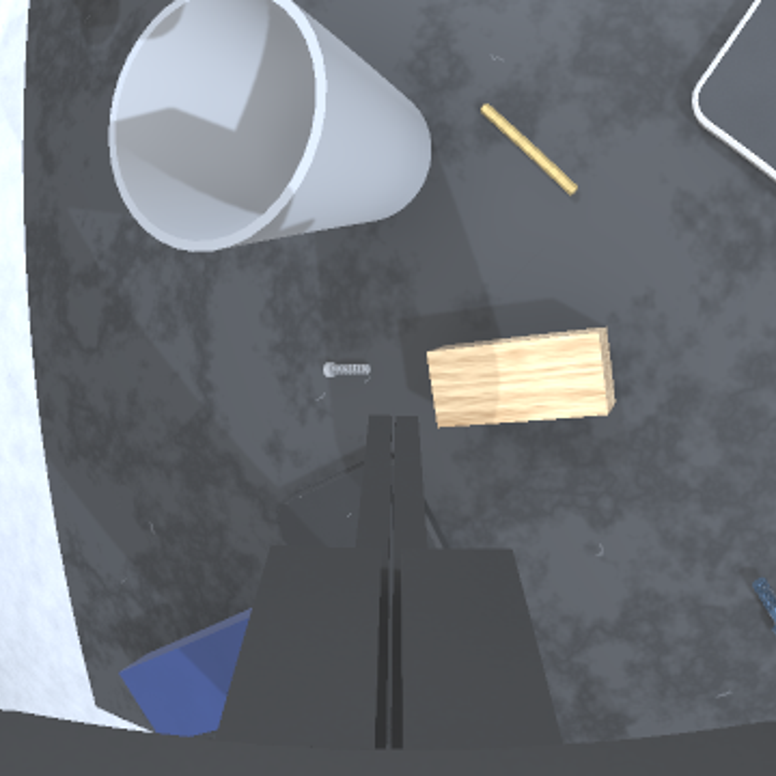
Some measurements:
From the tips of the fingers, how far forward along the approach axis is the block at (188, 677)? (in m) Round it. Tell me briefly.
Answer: 0.12 m in the pointing direction.
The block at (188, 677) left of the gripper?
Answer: Yes
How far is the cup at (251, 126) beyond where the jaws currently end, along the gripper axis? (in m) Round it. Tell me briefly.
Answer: About 0.12 m.
